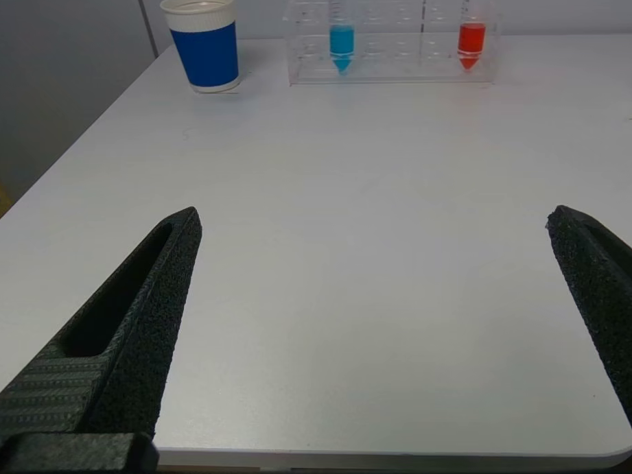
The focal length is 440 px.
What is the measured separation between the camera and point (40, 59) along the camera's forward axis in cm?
76.4

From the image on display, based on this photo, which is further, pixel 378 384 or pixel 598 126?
pixel 598 126

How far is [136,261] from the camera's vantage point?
0.317 ft

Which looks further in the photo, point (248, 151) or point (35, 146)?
point (35, 146)

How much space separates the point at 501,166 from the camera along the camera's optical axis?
0.37 metres

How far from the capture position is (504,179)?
35.8 cm

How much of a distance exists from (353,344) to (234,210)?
15.5 centimetres

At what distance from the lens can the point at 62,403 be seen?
0.07m

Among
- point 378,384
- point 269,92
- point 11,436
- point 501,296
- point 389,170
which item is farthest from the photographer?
point 269,92

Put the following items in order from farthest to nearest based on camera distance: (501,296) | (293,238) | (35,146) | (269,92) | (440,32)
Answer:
(35,146) > (440,32) > (269,92) > (293,238) > (501,296)

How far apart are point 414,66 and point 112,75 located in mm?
532

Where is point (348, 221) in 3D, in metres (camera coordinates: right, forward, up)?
(0.025, 0.330, 0.011)

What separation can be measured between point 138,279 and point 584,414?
0.22 meters

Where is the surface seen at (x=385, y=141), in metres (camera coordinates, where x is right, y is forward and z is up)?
(0.067, 0.413, 0.090)

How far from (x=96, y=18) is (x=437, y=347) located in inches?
29.16

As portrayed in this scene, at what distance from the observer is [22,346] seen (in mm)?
269

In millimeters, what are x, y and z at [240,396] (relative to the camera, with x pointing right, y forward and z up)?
(-38, 231, -82)

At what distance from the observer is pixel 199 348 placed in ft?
0.84

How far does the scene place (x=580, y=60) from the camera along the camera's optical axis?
542 mm

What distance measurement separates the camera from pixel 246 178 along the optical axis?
15.05 inches

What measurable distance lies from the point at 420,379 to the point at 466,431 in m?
0.03

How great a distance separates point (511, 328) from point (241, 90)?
40.9 centimetres

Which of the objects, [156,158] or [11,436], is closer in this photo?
[11,436]
